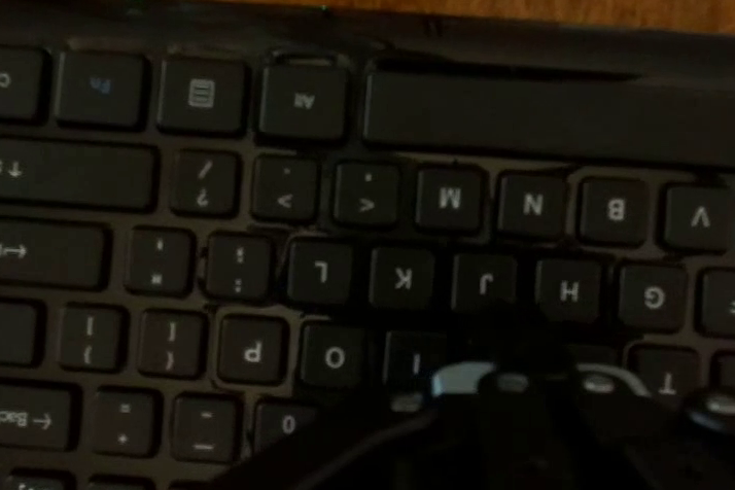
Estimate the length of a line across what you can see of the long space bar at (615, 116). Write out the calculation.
Physical span ≈ 1.8 cm
Edge pixels: (613, 160), (617, 82)
Apparent span = √((617 - 613)² + (160 - 82)²) = 78 px
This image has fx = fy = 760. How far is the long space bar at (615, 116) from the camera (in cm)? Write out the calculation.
Distance = focal length · physical span / apparent span = 760 · 1.8 / 78 = 17.5 cm
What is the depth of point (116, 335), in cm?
17.4
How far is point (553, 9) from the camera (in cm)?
18.7
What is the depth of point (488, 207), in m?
0.17
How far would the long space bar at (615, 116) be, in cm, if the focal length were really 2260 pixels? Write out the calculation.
Distance = focal length · physical span / apparent span = 2260 · 1.8 / 78 = 52.2 cm
